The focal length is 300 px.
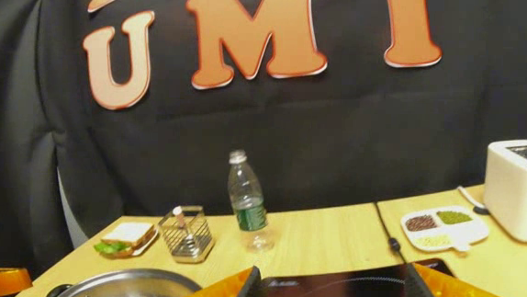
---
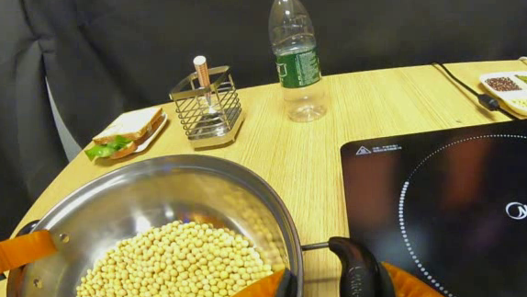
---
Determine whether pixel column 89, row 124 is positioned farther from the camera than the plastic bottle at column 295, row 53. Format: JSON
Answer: {"result": true}
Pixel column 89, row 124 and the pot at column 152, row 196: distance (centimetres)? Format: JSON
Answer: {"result_cm": 57.5}
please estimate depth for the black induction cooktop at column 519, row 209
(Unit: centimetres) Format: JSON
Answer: {"result_cm": 13.1}
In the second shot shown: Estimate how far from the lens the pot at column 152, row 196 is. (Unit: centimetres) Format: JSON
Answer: {"result_cm": 26.9}
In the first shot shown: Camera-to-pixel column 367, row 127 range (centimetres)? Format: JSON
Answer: {"result_cm": 68.5}
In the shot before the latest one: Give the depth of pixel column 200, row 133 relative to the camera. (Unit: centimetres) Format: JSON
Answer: {"result_cm": 76.8}
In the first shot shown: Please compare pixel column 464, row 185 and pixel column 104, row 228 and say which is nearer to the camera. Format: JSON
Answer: {"result": "pixel column 464, row 185"}
